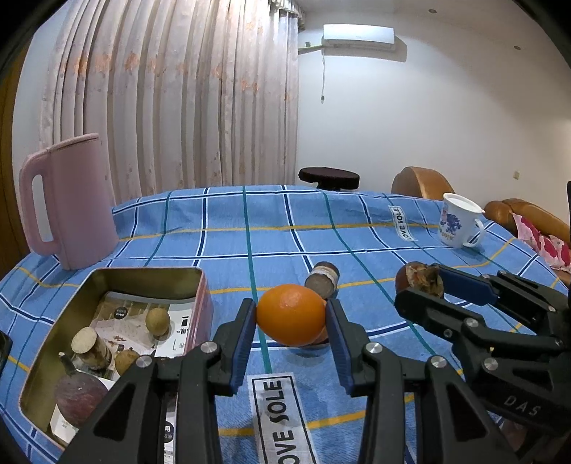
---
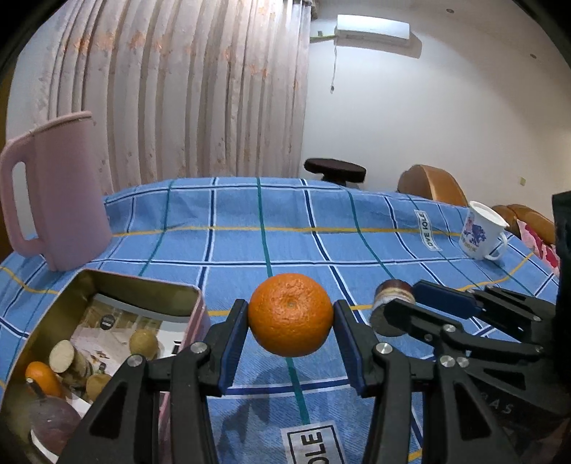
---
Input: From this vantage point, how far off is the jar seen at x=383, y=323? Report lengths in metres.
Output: 0.14 metres.
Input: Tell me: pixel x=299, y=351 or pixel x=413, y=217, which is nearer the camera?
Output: Pixel x=299, y=351.
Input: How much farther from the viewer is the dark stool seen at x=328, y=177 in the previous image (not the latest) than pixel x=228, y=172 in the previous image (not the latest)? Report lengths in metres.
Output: 0.48 metres.
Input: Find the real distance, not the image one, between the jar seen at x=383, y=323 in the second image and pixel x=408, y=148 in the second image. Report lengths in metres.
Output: 2.53 metres.
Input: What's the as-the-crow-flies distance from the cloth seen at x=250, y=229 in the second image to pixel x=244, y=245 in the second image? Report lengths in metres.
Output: 0.04 metres.
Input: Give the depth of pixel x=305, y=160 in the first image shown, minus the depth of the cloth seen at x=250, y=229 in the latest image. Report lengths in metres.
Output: 2.27 metres.
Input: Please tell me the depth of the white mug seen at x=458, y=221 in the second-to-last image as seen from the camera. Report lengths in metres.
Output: 0.35 metres.
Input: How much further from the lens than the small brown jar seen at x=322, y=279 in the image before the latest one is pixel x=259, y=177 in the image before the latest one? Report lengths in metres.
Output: 1.80 metres.
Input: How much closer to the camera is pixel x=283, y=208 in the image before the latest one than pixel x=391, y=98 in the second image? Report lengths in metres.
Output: 1.50 metres.
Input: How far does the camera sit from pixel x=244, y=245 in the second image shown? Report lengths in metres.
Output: 0.30 metres.
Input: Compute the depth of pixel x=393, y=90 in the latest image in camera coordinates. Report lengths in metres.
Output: 1.86 metres.
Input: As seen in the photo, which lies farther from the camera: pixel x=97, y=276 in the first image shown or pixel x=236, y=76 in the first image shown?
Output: Pixel x=236, y=76 in the first image shown.
